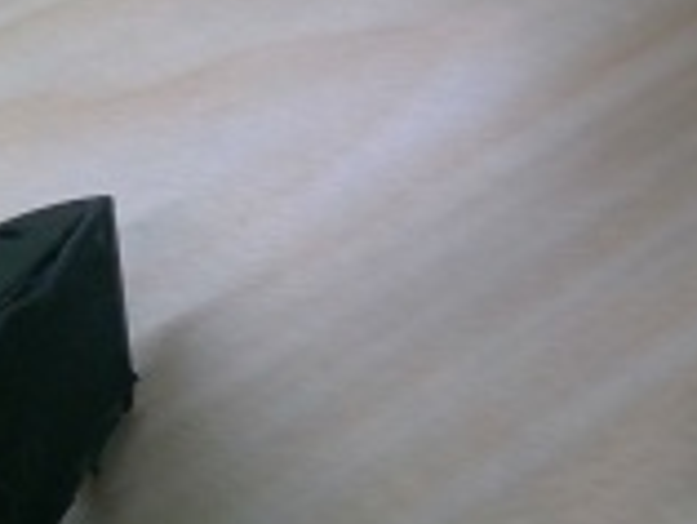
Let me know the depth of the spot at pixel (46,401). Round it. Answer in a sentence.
Relative to the camera, the spot at pixel (46,401) sits at a depth of 8 centimeters.
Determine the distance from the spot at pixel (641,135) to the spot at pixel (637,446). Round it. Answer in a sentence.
The real-world distance between the spot at pixel (641,135) and the spot at pixel (637,446) is approximately 4 centimeters.
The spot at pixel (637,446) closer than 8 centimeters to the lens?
No.
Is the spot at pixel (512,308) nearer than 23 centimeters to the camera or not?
Yes.
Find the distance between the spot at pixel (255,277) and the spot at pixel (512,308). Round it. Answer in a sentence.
The distance separating the spot at pixel (255,277) and the spot at pixel (512,308) is roughly 3 centimeters.
